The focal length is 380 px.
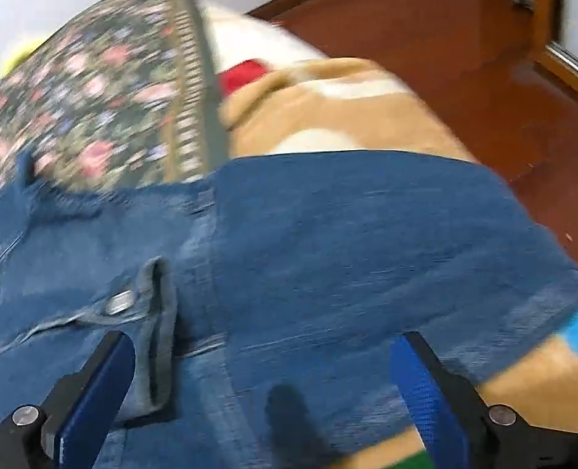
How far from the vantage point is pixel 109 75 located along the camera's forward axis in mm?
500

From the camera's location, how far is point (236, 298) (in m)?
0.212

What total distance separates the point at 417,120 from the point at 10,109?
0.741 metres

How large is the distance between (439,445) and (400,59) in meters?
1.213

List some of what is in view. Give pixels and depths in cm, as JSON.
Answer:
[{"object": "tan patterned blanket", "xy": [548, 375], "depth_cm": 13.1}, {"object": "cuff", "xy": [154, 325], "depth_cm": 20.9}]

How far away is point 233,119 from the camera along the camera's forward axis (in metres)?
0.315

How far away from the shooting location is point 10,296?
0.908 feet

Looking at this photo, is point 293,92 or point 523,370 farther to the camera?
point 293,92

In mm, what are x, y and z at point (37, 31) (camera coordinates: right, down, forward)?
(-952, -800, 1076)

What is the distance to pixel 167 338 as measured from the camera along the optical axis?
0.665 feet

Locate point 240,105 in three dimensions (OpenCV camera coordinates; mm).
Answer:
(-42, -114, 320)

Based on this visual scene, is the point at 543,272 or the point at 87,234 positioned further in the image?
the point at 87,234

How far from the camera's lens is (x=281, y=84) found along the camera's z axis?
0.325 meters

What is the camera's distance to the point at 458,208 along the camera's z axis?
20.7 centimetres

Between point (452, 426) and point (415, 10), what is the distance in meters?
1.490

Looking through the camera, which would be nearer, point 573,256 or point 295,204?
point 295,204

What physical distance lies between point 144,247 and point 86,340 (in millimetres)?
83

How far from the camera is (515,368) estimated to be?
5.50 inches
